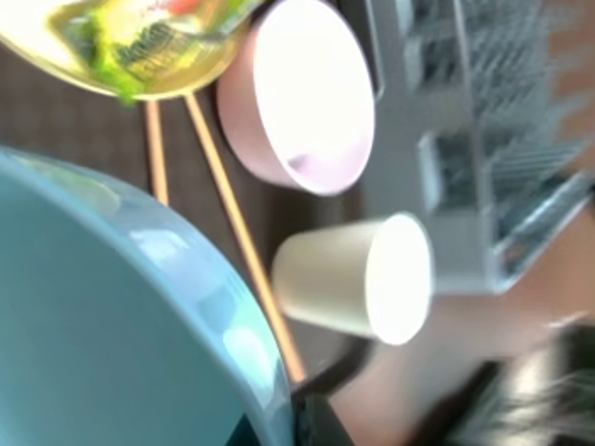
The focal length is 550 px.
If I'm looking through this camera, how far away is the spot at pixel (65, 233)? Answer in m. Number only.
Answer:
0.116
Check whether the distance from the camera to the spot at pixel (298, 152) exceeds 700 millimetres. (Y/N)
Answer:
N.
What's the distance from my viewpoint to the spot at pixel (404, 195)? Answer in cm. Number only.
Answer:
44.5
